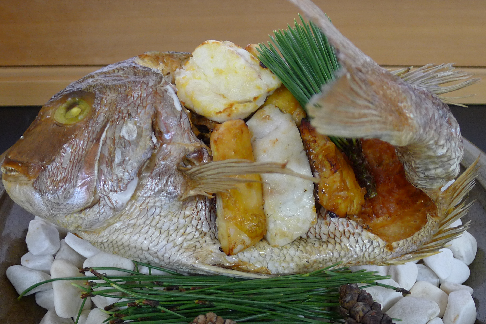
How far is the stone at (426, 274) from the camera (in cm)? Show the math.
Opposite edges: (416, 264), (438, 287)
Actual span ≈ 2.0 cm
Span in the image = √((438 - 416)² + (287 - 264)²) = 32 px
Focal length ≈ 440 px
Depth = focal length · actual span / span in the image = 440 · 2.0 / 32 = 27.5 cm
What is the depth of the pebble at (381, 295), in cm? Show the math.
Opposite edges: (377, 280), (395, 303)
Actual span ≈ 1.7 cm
Span in the image = √((395 - 377)² + (303 - 280)²) = 29 px
Depth = focal length · actual span / span in the image = 440 · 1.7 / 29 = 25.8 cm
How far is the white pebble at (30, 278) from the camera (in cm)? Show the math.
Opposite edges: (7, 276), (50, 276)
Actual span ≈ 2.5 cm
Span in the image = 50 - 7 = 43 px
Depth = focal length · actual span / span in the image = 440 · 2.5 / 43 = 25.6 cm
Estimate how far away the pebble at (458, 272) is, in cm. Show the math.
Opposite edges: (462, 261), (453, 282)
Actual span ≈ 1.5 cm
Span in the image = √((462 - 453)² + (282 - 261)²) = 23 px
Depth = focal length · actual span / span in the image = 440 · 1.5 / 23 = 28.7 cm
